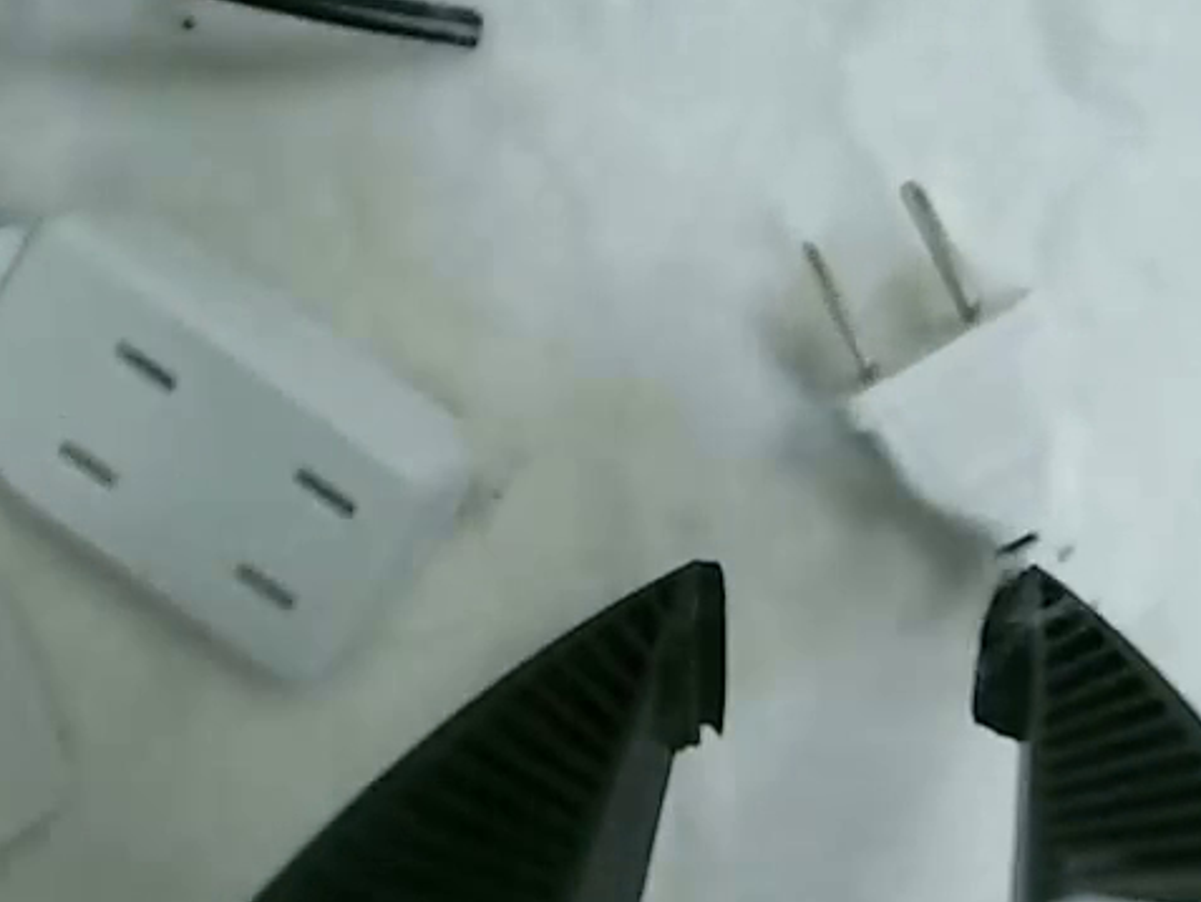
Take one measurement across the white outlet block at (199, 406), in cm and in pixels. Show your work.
Actual size ≈ 3.7 cm
Endpoints: (95, 555), (278, 296)
Size in the image = sqrt((278 - 95)^2 + (555 - 296)^2) = 317 px
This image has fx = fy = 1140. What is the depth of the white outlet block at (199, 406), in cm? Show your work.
Distance from the camera = focal length * actual size / size in the image = 1140 * 3.7 / 317 = 13.3 cm
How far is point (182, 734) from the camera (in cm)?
15.0
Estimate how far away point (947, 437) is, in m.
0.130
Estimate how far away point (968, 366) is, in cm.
13.0
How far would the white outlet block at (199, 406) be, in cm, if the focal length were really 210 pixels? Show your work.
Distance from the camera = focal length * actual size / size in the image = 210 * 3.7 / 317 = 2.5 cm
